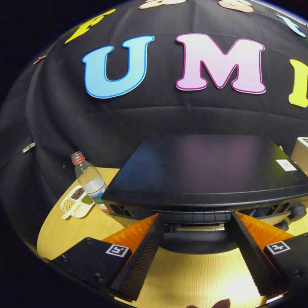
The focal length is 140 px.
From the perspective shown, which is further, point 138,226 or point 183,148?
point 183,148

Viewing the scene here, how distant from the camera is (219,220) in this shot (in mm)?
119

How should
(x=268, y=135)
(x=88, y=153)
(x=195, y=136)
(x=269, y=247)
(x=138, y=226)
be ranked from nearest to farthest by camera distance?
(x=269, y=247) < (x=138, y=226) < (x=195, y=136) < (x=268, y=135) < (x=88, y=153)

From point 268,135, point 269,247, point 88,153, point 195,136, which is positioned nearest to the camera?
point 269,247

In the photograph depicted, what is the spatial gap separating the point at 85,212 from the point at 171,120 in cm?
47.8

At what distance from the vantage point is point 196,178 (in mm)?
178

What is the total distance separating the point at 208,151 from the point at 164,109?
33.2 centimetres

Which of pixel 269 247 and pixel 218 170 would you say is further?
pixel 218 170

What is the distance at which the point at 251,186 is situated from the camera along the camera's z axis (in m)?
0.139

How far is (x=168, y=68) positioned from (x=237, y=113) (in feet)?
1.084

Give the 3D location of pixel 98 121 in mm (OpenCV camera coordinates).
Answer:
(-256, -160, 579)

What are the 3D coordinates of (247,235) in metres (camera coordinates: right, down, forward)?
(0.067, 0.075, 0.073)

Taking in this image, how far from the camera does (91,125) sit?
59.4 cm

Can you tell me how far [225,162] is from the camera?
0.197 meters

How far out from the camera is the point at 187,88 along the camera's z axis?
0.445 meters

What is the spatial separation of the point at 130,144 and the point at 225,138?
1.382ft

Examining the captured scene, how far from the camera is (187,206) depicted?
5.50 inches

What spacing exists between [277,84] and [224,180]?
0.562 meters

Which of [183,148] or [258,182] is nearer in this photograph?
[258,182]

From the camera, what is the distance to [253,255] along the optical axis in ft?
0.168

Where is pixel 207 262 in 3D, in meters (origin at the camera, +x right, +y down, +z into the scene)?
(0.081, 0.249, 0.183)

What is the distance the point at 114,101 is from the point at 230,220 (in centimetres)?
57.4

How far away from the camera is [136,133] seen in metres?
0.579
